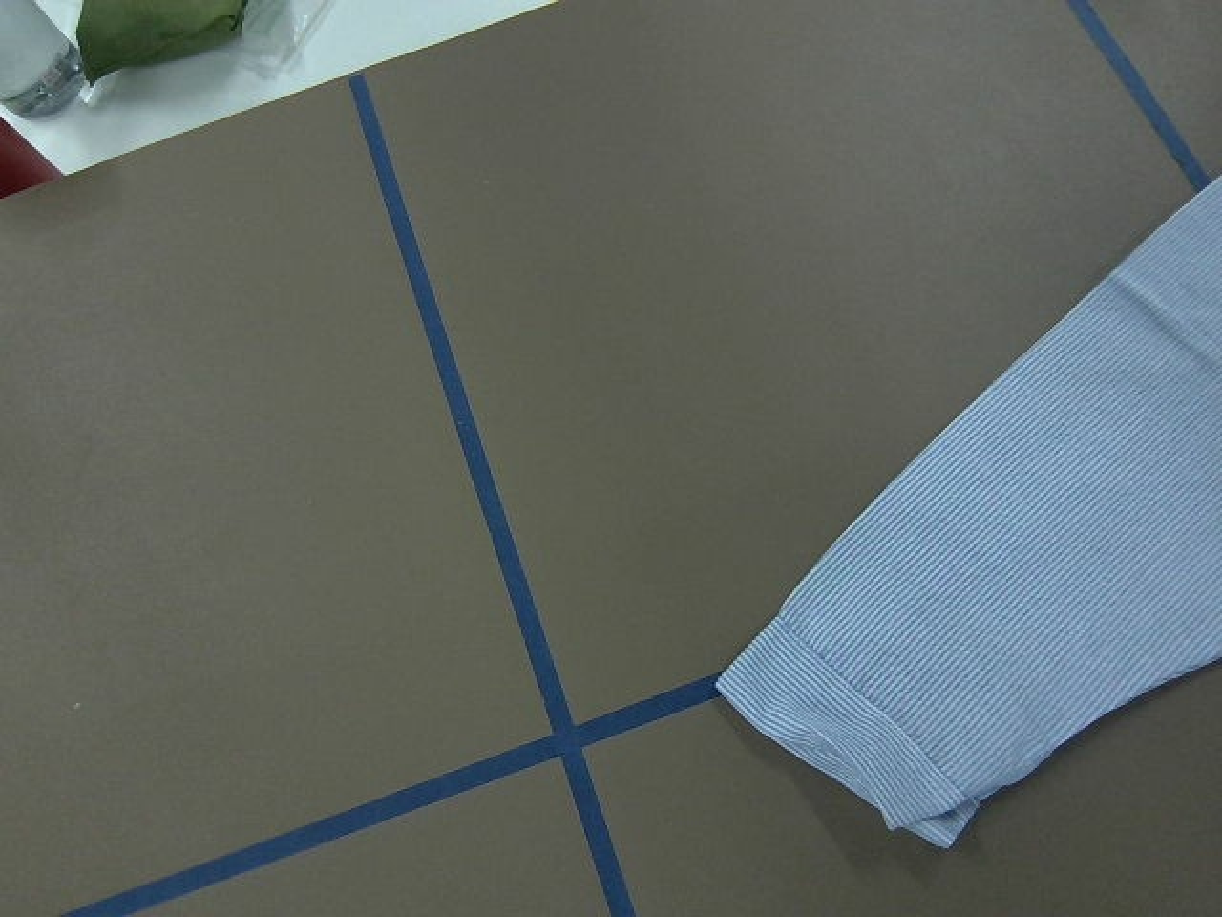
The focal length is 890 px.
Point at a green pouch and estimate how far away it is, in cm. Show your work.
Position in the image: (121, 33)
Endpoints: (79, 41), (226, 41)
Size in the image = 226 - 79 = 147 px
Real size: about 10.3 cm
Depth = focal length * real size / size in the image = 890 * 10.3 / 147 = 62.4 cm
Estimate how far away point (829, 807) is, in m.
0.380
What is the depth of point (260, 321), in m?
0.475
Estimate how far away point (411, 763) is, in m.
0.400
